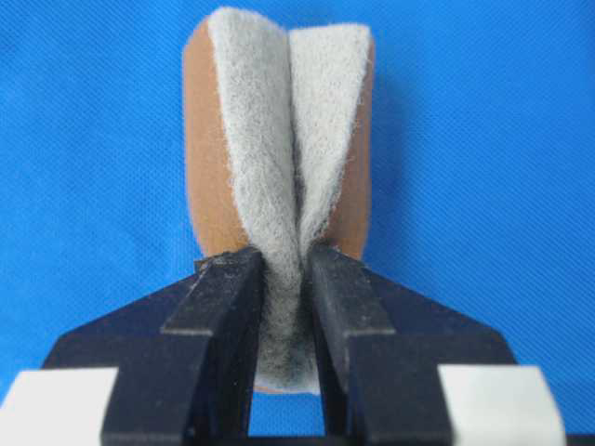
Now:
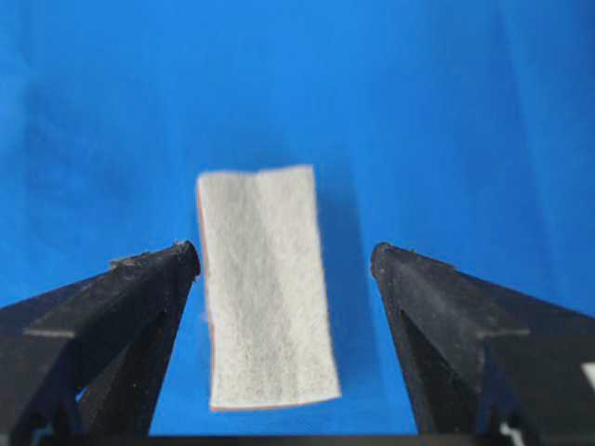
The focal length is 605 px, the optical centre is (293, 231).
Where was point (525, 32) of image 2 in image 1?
out of view
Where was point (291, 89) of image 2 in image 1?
out of view
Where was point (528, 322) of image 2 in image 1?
on the gripper
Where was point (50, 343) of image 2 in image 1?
on the gripper
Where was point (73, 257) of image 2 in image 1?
out of view
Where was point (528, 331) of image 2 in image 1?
on the gripper
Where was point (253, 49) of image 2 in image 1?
out of view
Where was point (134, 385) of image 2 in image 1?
on the gripper
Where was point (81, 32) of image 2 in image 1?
out of view
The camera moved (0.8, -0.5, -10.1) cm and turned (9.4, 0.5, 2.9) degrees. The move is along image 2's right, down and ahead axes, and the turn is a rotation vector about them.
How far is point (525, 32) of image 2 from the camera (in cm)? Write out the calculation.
In image 1: out of view, so can't triangulate
Depth by eye ~ 33.8 cm
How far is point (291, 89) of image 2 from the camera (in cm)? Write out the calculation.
In image 1: out of view, so can't triangulate
Depth by eye ~ 32.3 cm
